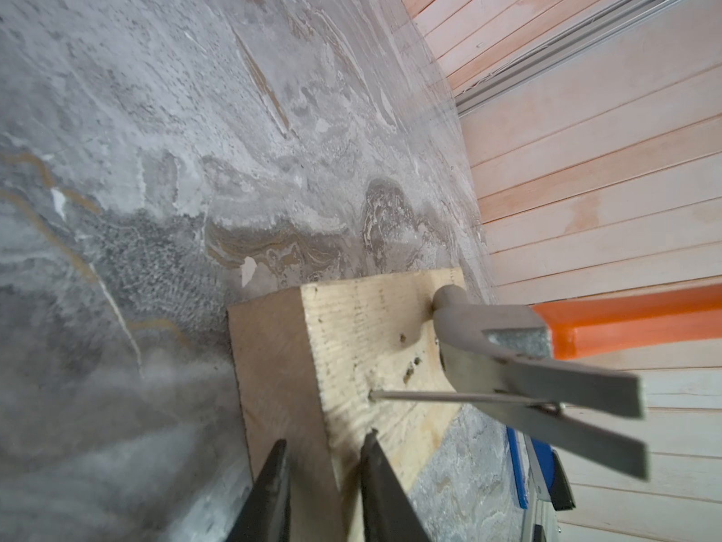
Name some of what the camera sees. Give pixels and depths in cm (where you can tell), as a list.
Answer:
- block (350,328): 10.5 cm
- nail (453,397)
- hammer (509,347)

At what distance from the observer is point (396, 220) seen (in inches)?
10.32

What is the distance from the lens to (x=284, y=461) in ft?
0.26

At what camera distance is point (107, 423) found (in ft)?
0.23

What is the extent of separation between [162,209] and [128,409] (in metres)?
0.06

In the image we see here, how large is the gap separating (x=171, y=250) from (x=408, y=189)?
0.25m

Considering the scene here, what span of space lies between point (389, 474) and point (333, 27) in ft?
0.90

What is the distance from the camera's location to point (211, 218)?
0.11 metres

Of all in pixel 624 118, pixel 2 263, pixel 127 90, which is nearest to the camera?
pixel 2 263

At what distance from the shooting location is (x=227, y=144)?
0.12m

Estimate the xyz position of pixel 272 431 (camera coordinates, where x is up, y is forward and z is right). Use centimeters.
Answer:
(-4.9, 9.5, -2.9)

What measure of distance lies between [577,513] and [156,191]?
878 mm

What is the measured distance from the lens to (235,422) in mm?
101

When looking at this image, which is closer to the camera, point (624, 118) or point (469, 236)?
point (469, 236)

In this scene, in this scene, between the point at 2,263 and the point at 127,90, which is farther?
the point at 127,90

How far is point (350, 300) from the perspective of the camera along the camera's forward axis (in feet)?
0.35

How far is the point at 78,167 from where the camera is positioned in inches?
3.00

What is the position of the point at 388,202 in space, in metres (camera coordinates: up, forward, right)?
(0.052, 0.256, 0.021)
